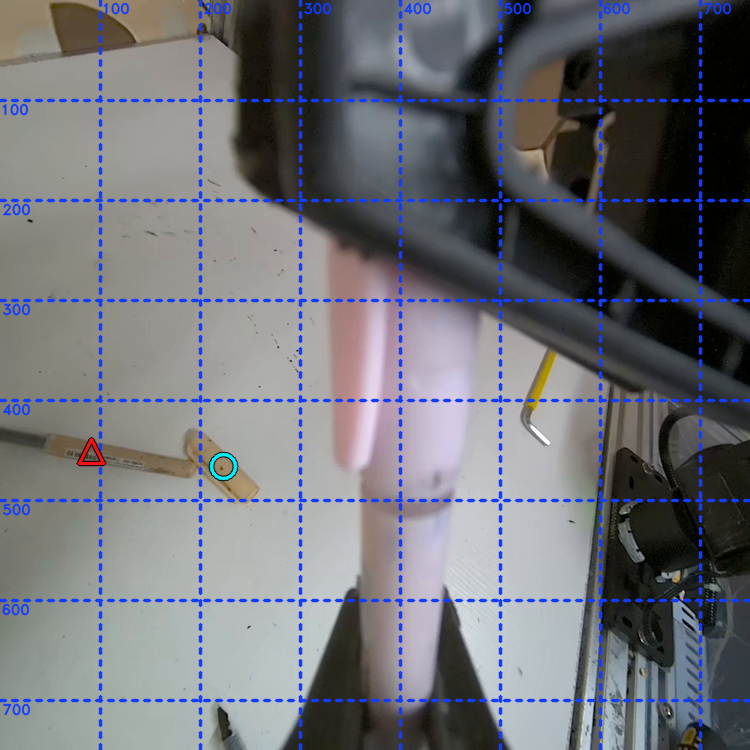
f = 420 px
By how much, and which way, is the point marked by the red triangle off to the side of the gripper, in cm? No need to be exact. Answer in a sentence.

The lateral move that lines the hand up with the point marked by the red triangle is 18 cm left.

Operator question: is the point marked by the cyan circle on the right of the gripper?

Nope

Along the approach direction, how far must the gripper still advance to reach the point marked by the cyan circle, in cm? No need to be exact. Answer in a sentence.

Depth-wise, along the approach, the point marked by the cyan circle lies in front of the fingers by 17 cm.

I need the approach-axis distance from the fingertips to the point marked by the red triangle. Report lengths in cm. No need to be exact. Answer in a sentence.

The approach-axis offset between the TCP and the point marked by the red triangle is 15 cm.

